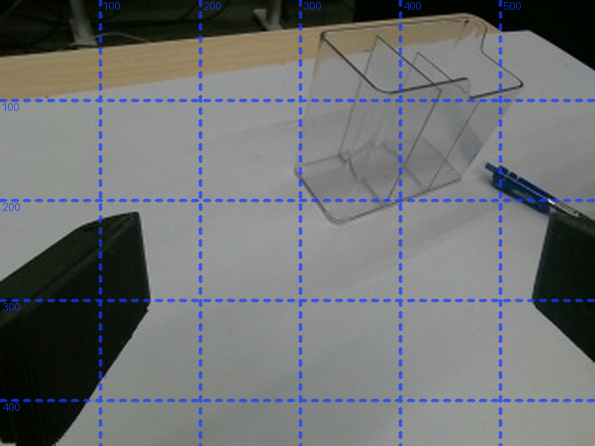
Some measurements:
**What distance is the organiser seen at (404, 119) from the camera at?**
Roughly 21 centimetres

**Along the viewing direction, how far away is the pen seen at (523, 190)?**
Roughly 31 centimetres

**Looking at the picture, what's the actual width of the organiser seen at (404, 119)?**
Roughly 14 centimetres

